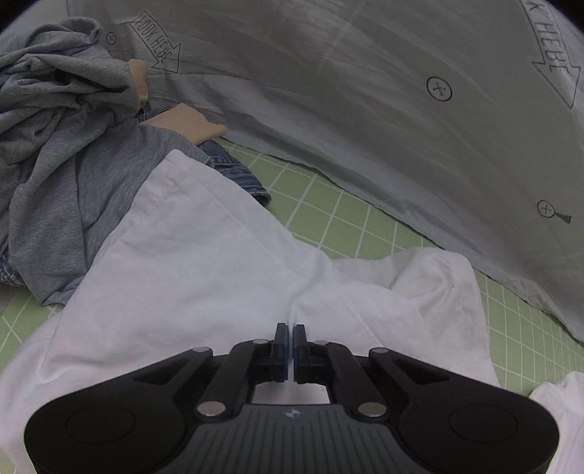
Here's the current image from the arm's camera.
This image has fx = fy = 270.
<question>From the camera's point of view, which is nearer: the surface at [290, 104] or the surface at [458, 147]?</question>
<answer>surface at [458, 147]</answer>
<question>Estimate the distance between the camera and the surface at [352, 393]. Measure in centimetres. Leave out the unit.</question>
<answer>6.7</answer>
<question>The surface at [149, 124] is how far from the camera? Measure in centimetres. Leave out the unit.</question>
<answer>22.6</answer>
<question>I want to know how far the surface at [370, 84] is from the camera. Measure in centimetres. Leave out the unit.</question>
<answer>23.3</answer>
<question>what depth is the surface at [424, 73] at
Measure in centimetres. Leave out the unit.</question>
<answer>19.4</answer>
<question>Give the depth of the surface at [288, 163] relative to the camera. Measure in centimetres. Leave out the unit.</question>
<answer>33.2</answer>
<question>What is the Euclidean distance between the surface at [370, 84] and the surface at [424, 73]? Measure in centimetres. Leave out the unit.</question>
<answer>6.1</answer>
